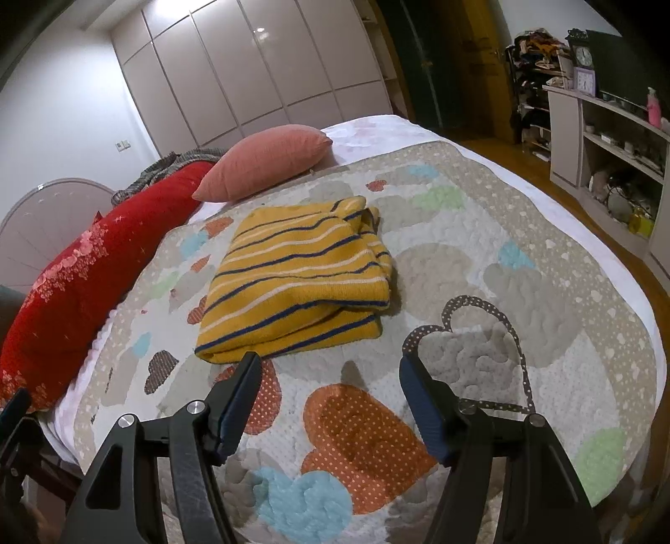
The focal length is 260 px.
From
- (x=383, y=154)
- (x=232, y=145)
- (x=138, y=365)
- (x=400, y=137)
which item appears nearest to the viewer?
(x=138, y=365)

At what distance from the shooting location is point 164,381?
27.2 cm

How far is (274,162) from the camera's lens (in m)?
0.610

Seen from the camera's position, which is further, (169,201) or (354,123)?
(354,123)

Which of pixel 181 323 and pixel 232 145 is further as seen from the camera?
pixel 232 145

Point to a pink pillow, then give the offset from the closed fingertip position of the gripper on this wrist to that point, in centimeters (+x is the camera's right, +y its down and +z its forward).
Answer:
[268, 161], offset (-16.3, -37.4, 48.0)

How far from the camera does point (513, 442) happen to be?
0.187 ft

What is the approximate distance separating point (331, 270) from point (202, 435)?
193 mm

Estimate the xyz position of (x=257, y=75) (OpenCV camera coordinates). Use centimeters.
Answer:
(-59.1, -174.0, 149.5)

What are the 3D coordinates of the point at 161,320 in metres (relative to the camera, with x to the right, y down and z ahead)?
(-0.299, 0.056, 0.386)

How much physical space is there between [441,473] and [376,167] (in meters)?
0.580

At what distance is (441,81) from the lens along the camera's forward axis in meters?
2.092

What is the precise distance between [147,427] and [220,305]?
0.200 meters

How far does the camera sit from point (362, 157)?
25.87 inches

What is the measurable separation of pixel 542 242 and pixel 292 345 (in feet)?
1.052

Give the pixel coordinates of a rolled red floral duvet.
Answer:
(71,289)

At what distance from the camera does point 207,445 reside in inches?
2.46

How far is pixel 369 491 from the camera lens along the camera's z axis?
0.476 ft

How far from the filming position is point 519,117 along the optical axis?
134.9 centimetres

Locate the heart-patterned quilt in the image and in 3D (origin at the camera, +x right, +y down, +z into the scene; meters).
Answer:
(482, 260), at (0.171, -0.033, 0.252)
